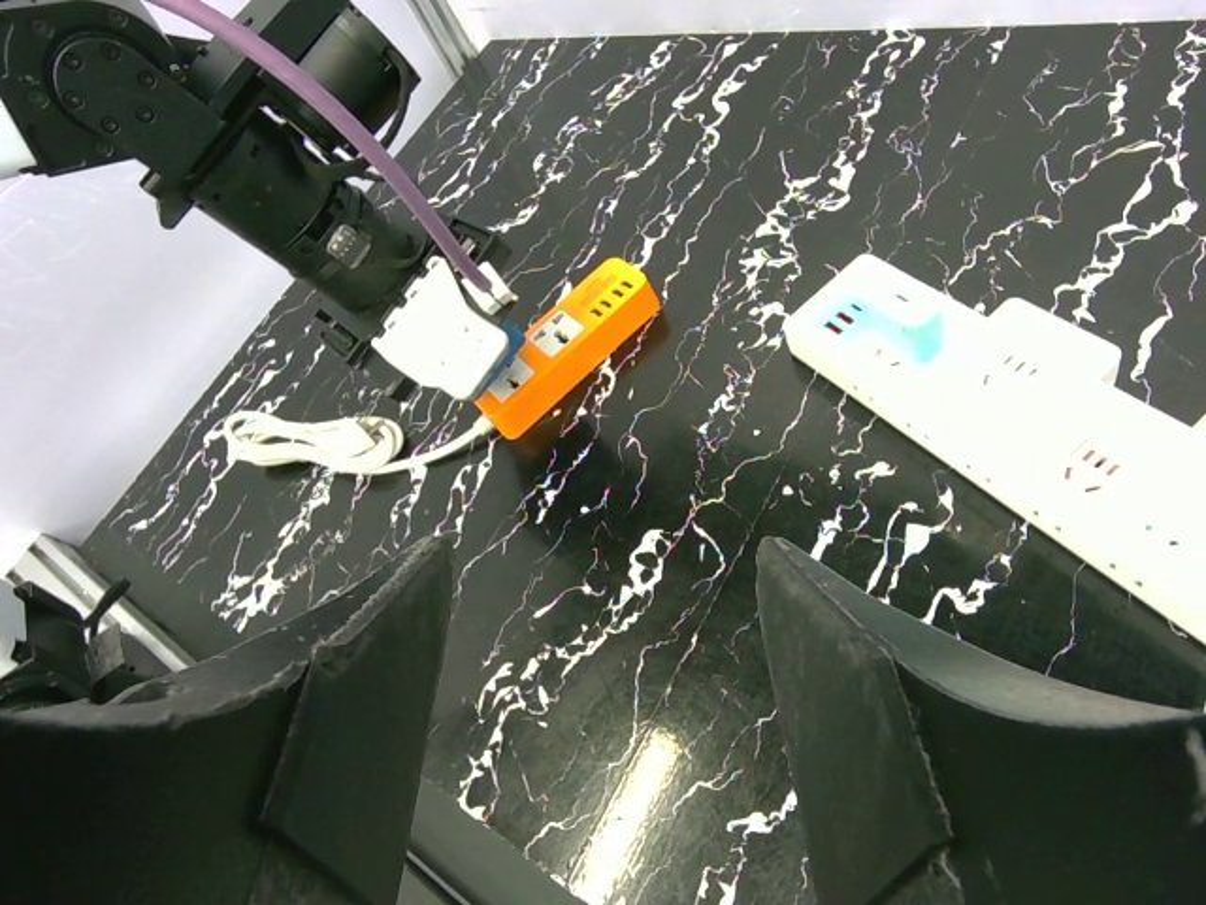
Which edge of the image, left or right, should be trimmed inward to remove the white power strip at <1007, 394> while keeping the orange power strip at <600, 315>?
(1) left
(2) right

2

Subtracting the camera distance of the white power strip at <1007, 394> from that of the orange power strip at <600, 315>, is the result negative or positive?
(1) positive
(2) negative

1

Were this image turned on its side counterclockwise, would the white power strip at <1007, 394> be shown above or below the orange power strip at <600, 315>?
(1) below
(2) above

2

